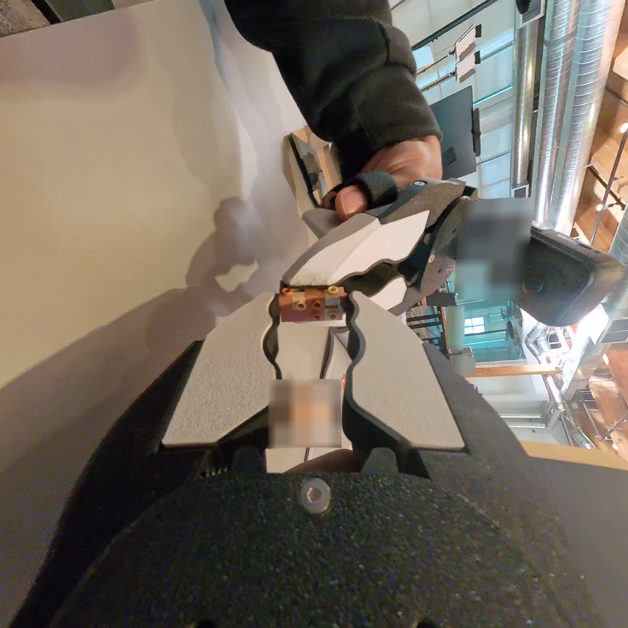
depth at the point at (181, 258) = 168 millimeters
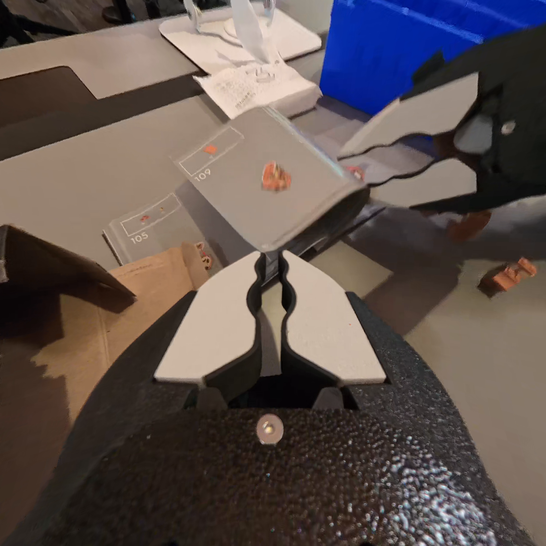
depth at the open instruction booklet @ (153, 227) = 209 millimeters
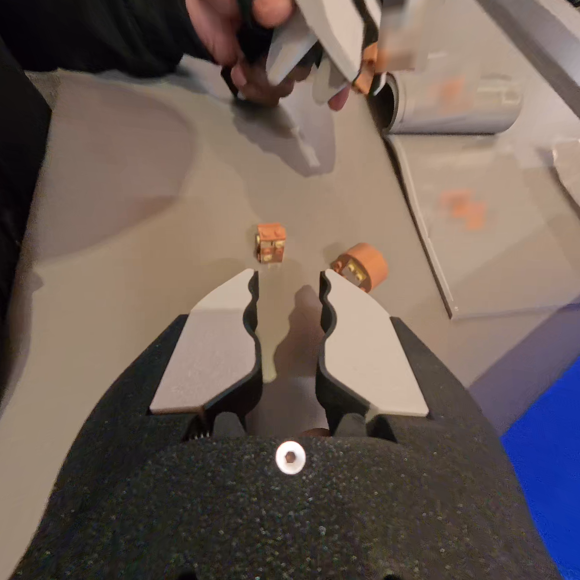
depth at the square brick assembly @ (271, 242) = 156 millimeters
